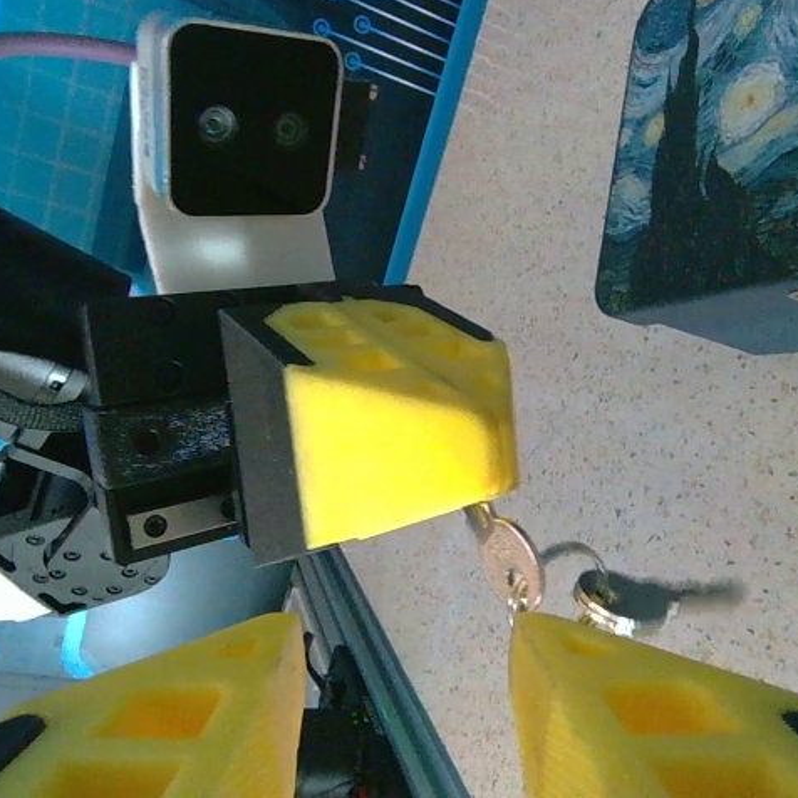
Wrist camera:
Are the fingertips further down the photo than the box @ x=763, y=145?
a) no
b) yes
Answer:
b) yes
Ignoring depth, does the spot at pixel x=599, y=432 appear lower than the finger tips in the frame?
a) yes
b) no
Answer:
b) no
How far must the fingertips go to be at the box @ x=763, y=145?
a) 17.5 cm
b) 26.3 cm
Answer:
a) 17.5 cm
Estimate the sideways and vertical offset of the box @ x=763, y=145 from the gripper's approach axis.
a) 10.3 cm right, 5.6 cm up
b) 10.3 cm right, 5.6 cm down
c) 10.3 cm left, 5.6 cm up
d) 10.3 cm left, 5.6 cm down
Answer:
a) 10.3 cm right, 5.6 cm up
